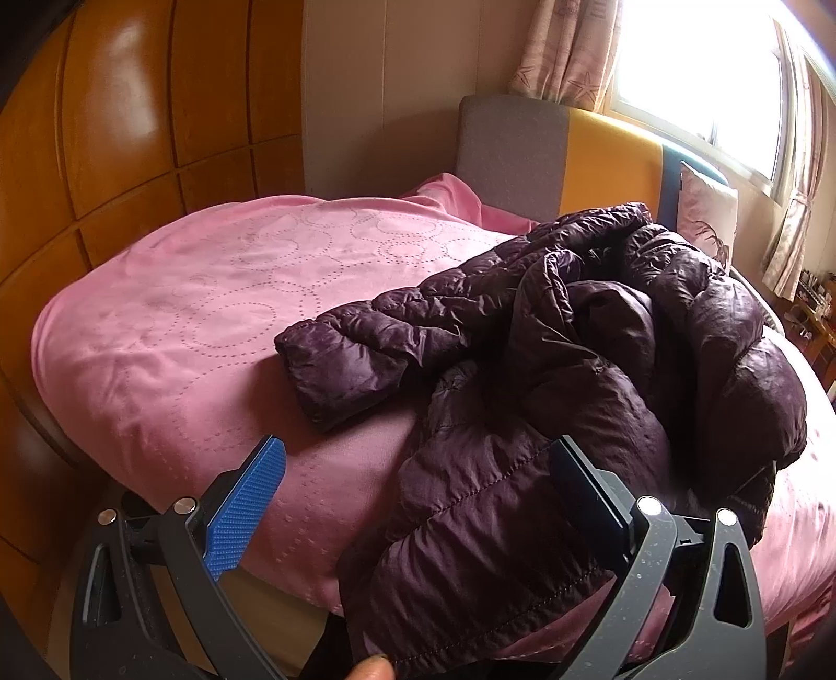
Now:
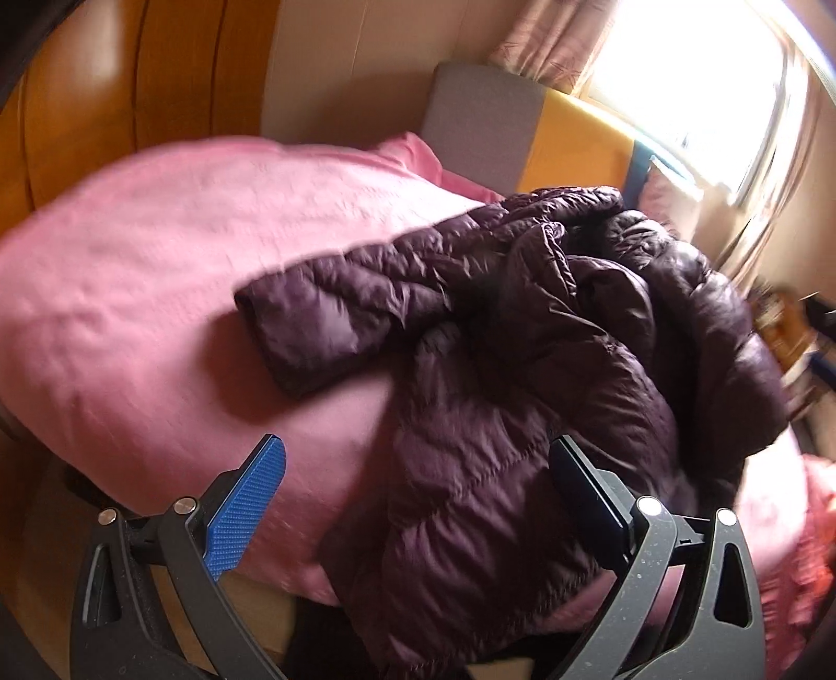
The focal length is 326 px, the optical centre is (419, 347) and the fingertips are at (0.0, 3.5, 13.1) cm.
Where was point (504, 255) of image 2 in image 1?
[515, 289]
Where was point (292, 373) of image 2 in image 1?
[318, 410]
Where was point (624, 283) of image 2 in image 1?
[619, 302]
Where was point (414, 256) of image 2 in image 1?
[434, 298]
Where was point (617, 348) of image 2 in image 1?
[607, 369]
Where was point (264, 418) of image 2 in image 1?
[298, 450]
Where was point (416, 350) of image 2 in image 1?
[435, 387]
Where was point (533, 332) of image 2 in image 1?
[531, 362]
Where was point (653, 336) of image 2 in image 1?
[652, 352]
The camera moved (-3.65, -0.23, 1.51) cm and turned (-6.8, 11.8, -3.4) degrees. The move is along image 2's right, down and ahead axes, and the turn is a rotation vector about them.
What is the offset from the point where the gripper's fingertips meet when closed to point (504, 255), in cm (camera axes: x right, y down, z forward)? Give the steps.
Match in image 1: (515, 289)
Lens distortion: small
Without the rotation = (515, 289) rotated by (6.8, -11.8, 3.4) degrees = (451, 255)
Disparity in x = 451 - 504 = -53 px
Pixels from centre = 451 - 419 = 32 px
Depth = (focal length · move right - pixels from centre · move ahead) / disparity = (326 · (-3.65) - 32 · 1.51) / (-53) = (-1189.9 - 48.32) / (-53) = -1238.22 / (-53) = 23.4 cm
Right of the camera ≈ 6.5 cm
Down from the camera ≈ -7.0 cm
Offset = (right, down, depth) - fingertips = (6.5, -7.0, 23.4) - (0.0, 3.5, 13.1) = (6.5, -10.5, 10.3) cm
Between the fingers? no
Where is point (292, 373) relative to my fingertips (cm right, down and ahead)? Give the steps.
Match in image 1: (318, 410)
Lens distortion: small
Without the rotation = (318, 410) rotated by (6.8, -11.8, 3.4) degrees = (238, 366)
Disparity in x = 238 - 292 = -54 px
Pixels from centre = 238 - 419 = -181 px
Depth = (focal length · move right - pixels from centre · move ahead) / disparity = (326 · (-3.65) - (-181) · 1.51) / (-54) = (-1189.9 - (-273.31)) / (-54) = -916.59 / (-54) = 17.0 cm
Right of the camera ≈ -7.0 cm
Down from the camera ≈ 1.4 cm
Offset = (right, down, depth) - fingertips = (-7.0, 1.4, 17.0) - (0.0, 3.5, 13.1) = (-7.0, -2.1, 3.9) cm
Between the fingers? no
